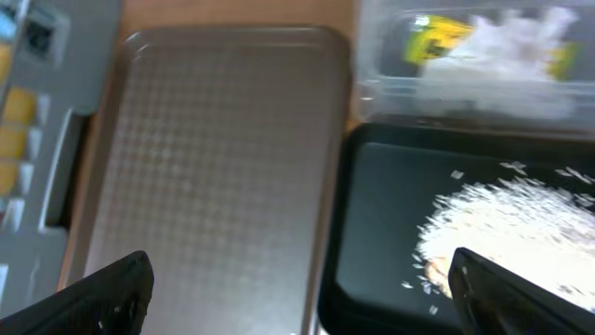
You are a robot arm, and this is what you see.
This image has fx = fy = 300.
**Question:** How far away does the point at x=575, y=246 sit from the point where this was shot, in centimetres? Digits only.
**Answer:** 24.7

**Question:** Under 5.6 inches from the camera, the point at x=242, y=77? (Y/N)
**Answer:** N.

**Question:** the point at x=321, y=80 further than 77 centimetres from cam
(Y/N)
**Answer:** N.

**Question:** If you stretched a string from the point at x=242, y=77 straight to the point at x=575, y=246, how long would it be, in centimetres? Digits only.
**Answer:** 35.0

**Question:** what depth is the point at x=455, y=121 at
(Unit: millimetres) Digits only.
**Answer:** 273

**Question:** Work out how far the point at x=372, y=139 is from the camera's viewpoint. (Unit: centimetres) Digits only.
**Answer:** 29.3

